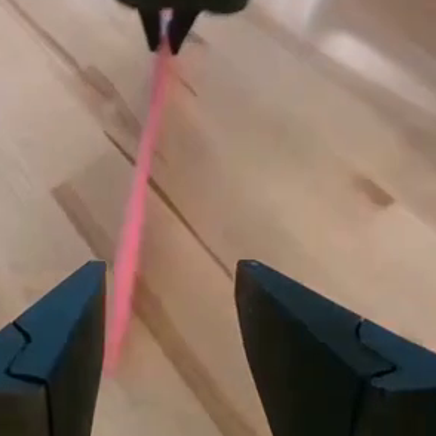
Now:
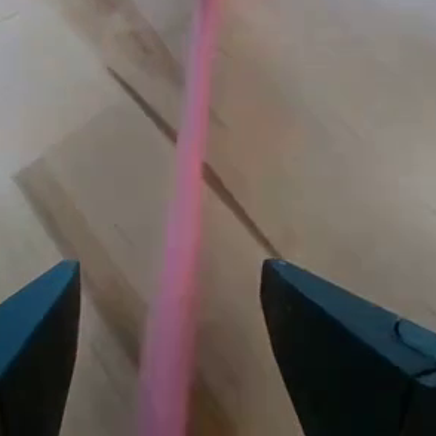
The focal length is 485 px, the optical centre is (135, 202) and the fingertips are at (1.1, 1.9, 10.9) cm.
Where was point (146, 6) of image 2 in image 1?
[127, 98]
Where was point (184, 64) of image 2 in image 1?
[148, 131]
